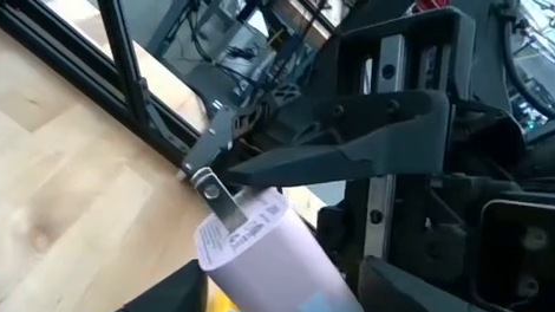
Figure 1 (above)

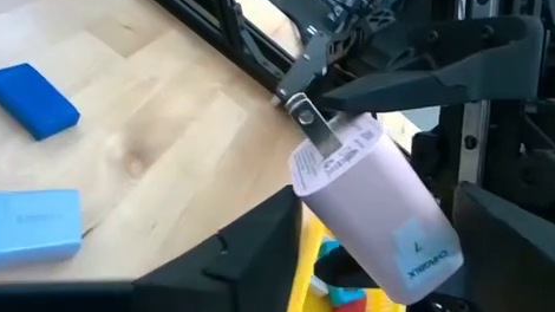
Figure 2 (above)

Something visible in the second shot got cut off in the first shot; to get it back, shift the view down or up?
down
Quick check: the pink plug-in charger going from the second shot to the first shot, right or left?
left
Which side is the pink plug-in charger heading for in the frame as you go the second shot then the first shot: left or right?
left
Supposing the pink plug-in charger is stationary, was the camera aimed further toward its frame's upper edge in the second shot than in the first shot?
no
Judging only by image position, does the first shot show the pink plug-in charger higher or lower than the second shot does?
lower
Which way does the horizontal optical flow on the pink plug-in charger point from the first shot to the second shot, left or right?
right
